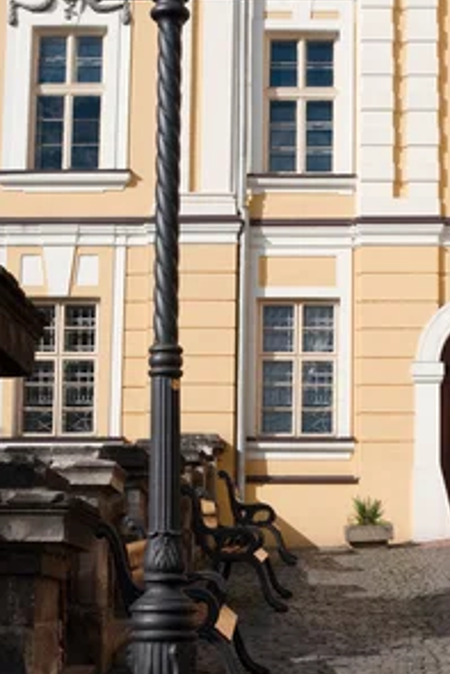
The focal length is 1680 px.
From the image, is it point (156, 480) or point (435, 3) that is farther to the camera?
point (435, 3)

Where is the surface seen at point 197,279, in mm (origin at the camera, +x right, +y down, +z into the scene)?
(-330, -688, 20308)

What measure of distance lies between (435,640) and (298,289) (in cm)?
904

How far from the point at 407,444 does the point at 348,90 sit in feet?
14.7

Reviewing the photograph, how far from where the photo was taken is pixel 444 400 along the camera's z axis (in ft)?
66.1

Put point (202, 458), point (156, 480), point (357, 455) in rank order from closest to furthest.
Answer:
point (156, 480)
point (202, 458)
point (357, 455)

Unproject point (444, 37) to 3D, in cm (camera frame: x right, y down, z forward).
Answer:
(271, -369, 2075)

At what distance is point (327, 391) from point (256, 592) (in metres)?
5.72

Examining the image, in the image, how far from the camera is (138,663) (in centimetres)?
519

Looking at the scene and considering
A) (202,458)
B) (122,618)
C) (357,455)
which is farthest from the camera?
(357,455)

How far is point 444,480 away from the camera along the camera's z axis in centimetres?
1984

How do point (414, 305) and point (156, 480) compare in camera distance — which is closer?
point (156, 480)

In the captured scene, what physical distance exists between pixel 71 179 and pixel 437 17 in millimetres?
4921

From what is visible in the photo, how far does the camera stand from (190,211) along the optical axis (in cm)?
2036

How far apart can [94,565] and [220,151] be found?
37.3 feet

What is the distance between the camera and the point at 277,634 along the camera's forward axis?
40.0 feet

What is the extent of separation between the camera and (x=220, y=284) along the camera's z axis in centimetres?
2024

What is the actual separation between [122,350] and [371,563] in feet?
14.4

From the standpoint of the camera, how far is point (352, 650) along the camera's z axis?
11.4m

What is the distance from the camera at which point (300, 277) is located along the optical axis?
20.4 meters

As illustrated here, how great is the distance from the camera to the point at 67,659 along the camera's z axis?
9667mm

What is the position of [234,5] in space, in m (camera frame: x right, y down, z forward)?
(0.11, -4.07, 20.69)

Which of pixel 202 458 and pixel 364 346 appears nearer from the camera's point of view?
pixel 202 458
